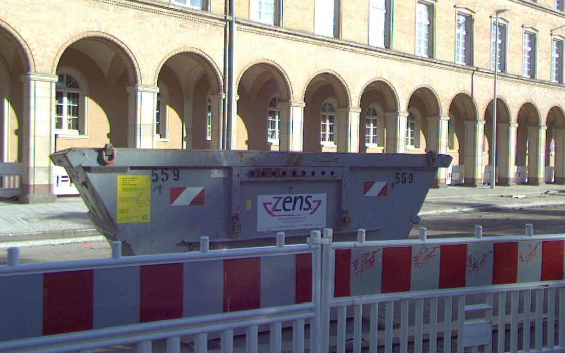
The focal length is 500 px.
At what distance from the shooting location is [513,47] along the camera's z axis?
28434mm

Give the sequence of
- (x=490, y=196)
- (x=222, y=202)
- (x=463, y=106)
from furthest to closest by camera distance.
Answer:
1. (x=463, y=106)
2. (x=490, y=196)
3. (x=222, y=202)

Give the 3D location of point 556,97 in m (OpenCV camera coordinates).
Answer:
(16.74, -4.69, 31.36)

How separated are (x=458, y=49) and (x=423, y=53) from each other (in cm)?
332

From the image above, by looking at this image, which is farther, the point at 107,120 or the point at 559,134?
the point at 559,134

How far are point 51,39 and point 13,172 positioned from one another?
12.4 ft

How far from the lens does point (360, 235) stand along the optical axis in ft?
15.9

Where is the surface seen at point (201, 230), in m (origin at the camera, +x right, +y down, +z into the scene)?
(-0.66, 0.42, 4.06)

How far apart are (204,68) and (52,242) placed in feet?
30.4

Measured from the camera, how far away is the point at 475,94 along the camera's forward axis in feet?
86.9

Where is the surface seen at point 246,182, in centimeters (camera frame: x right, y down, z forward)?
(-30, 5, 425)

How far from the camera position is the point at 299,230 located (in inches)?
177

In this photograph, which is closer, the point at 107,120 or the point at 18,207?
the point at 18,207

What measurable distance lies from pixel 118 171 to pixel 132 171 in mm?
106

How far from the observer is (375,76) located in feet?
72.0

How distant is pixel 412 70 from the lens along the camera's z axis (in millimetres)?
23391

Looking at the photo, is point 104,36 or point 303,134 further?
point 303,134

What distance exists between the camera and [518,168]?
30831mm

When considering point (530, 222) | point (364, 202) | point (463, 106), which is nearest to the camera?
point (364, 202)

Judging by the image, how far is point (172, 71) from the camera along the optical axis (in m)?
19.3

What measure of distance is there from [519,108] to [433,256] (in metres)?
29.8

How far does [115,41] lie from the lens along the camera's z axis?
14.7 m

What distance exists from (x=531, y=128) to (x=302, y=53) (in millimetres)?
17850
